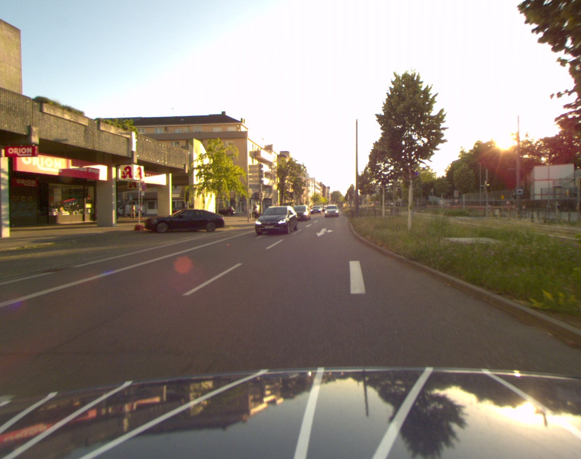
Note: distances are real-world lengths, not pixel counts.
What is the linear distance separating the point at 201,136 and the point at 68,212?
120ft

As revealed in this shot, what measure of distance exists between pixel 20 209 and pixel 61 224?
3069 mm

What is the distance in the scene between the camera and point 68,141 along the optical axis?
18037mm

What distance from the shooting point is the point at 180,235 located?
19.3m

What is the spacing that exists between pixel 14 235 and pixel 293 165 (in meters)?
62.3

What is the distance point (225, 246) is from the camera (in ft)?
45.1

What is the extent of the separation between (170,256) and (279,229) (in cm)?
638

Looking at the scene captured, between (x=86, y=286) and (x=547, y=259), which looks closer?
(x=547, y=259)

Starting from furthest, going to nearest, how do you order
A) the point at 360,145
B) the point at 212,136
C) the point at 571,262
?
the point at 212,136 > the point at 360,145 > the point at 571,262

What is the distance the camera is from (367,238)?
12623mm

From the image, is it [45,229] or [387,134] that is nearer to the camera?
[387,134]

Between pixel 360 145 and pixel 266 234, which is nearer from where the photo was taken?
pixel 266 234

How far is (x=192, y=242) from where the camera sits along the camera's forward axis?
16252mm

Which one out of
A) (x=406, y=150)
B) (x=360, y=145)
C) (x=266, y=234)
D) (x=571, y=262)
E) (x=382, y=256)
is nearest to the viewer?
(x=571, y=262)

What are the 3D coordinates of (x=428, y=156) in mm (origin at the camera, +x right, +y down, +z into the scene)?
(6161, -3245, 13422)

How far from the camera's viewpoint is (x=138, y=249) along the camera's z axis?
46.6 feet

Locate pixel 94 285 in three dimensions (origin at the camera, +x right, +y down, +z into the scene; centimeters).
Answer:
(-444, 125, 800)

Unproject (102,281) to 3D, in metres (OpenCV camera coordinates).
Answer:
(-4.49, 1.23, 8.40)

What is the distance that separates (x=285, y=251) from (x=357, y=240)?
11.1 feet

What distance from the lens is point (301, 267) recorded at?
857 cm

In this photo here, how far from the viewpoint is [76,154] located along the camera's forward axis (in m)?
23.7

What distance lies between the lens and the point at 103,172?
74.1 feet

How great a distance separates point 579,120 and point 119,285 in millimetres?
9244
